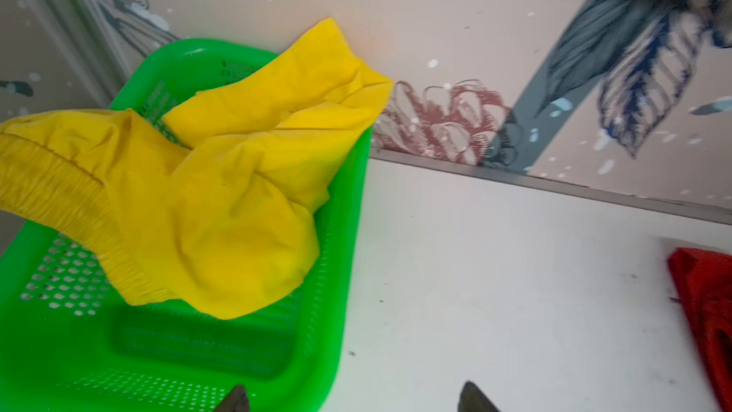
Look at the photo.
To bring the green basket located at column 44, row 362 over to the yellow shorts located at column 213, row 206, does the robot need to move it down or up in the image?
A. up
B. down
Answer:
A. up
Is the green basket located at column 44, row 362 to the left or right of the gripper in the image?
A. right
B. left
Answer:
B. left
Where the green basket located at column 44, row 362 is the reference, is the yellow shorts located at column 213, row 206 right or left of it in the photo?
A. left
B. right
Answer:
B. right
